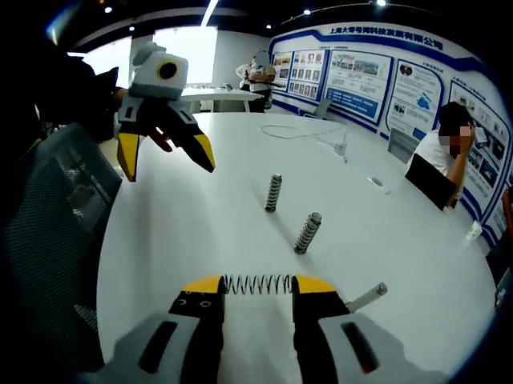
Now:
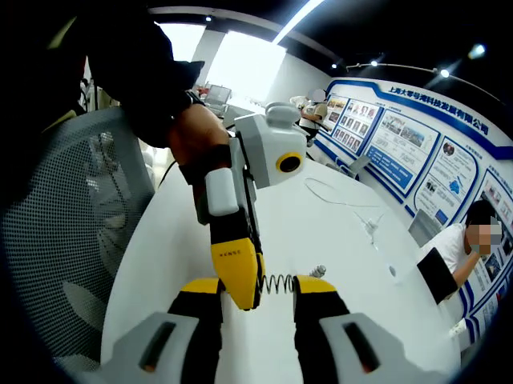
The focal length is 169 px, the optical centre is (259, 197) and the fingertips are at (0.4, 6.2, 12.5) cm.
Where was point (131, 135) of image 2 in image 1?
[90, 142]
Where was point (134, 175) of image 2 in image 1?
[101, 173]
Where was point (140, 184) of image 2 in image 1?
[109, 178]
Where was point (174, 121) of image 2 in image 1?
[111, 110]
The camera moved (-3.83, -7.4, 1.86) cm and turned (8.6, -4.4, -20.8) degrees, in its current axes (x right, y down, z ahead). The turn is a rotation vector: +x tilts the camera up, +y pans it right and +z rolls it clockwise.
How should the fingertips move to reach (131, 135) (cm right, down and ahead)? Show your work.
Match in image 1: (90, 142)
Lens distortion: too large to triangulate
Depth ≈ 19.6 cm
Right of the camera ≈ -20.1 cm
Down from the camera ≈ -9.8 cm
Offset = (right, down, depth) − fingertips = (-20.1, -9.8, 19.6) − (0.4, 6.2, 12.5) = (-20.5, -16.0, 7.1) cm
Between the fingers? no
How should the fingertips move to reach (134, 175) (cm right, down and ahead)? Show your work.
Match in image 1: (101, 173)
Lens distortion: too large to triangulate
Depth ≈ 21.6 cm
Right of the camera ≈ -20.2 cm
Down from the camera ≈ -3.6 cm
Offset = (right, down, depth) − fingertips = (-20.2, -3.6, 21.6) − (0.4, 6.2, 12.5) = (-20.6, -9.8, 9.1) cm
Between the fingers? no
